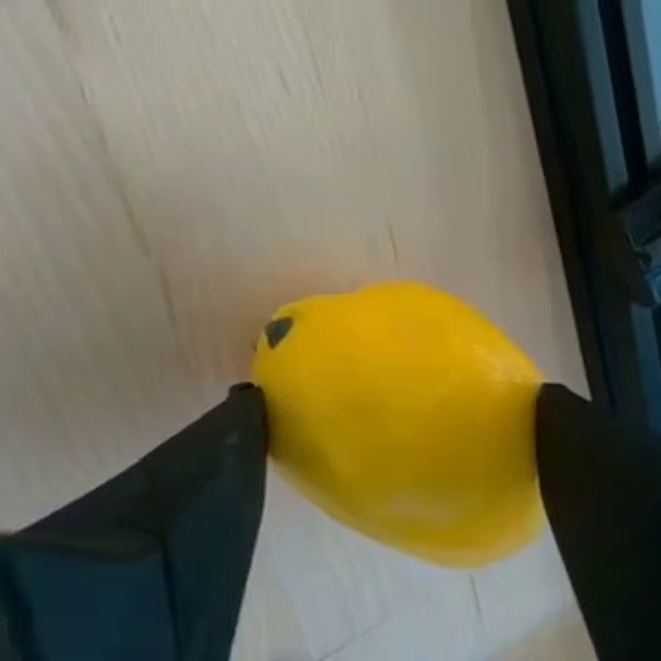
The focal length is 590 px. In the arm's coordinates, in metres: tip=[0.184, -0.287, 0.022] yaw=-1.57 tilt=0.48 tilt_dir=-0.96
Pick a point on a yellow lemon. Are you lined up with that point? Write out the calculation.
Yellow lemon: pixel (404, 441)
Spot straight below the gripper: (384, 427)
Error right in the image ≈ -0.002 m
Error up in the image ≈ 0.001 m
Image right, in the arm's axes = (cos(yaw), sin(yaw)) = (cos(-1.57), sin(-1.57)) = (0.001, -1.000)
Image up, in the arm's axes = (-sin(yaw), cos(yaw)) = (1.000, 0.001)
Move = error right · image right + error up · image up = -0.002 · (0.001, -1.000) + 0.001 · (1.000, 0.001) = (0.001, 0.002) m
Goal = tip + move = (0.184, -0.287) + (0.001, 0.002) = (0.185, -0.285) m
Distance to move = √(0.001² + 0.002²) = 0.002 m
Lined up (within 0.02 m)? 0.002 < 0.02, so yes
